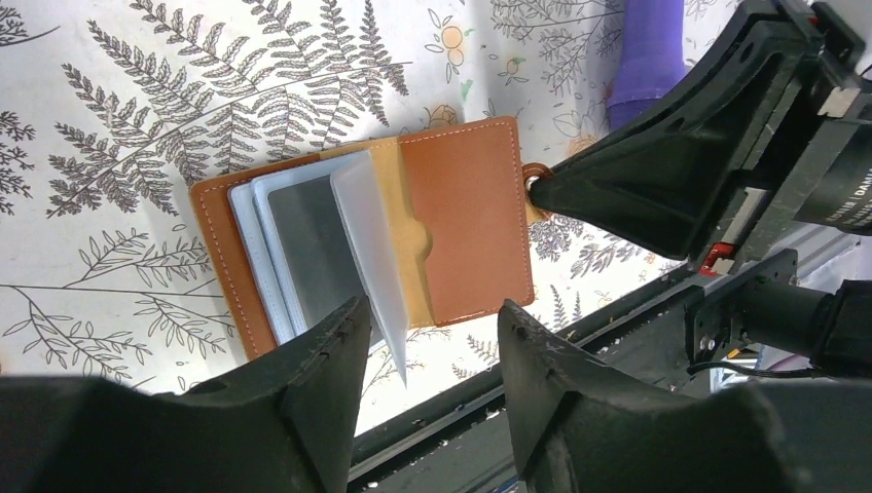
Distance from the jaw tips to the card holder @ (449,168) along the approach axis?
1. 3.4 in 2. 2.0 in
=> 1.
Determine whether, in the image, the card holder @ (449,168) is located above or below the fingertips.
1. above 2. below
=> 1.
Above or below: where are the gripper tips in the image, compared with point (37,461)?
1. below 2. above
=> 2.
